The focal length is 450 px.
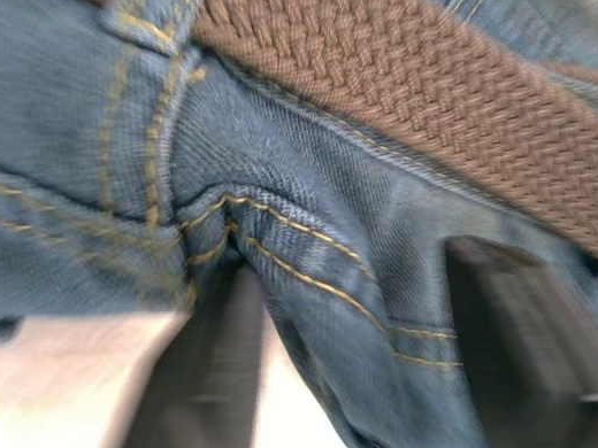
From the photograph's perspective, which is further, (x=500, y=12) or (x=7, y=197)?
(x=500, y=12)

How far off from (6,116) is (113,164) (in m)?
0.020

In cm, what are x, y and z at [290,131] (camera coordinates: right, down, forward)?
(-0.2, -2.0, 9.5)

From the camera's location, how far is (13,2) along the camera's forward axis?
0.077 metres

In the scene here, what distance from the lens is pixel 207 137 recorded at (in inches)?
3.28

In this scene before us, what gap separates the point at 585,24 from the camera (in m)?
0.126

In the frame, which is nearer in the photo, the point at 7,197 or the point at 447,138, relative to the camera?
the point at 7,197

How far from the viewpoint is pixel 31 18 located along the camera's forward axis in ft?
0.252

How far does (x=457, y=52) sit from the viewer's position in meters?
0.100

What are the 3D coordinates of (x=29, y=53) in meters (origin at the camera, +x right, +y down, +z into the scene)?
(-0.046, -0.029, 0.077)

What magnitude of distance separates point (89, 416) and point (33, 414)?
0.012 metres

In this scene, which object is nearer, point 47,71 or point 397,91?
point 47,71

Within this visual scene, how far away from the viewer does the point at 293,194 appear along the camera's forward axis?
85 mm

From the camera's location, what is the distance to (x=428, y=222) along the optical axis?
108mm

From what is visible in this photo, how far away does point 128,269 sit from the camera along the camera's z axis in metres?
0.085

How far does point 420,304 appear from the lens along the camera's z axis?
0.104 meters

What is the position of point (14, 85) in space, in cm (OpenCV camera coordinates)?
(-4.9, -2.4, 7.7)

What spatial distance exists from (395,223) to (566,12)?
3.32 inches

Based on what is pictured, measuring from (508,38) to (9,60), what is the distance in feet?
0.402

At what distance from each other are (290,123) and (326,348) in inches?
1.85

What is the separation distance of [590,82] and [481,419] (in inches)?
4.17
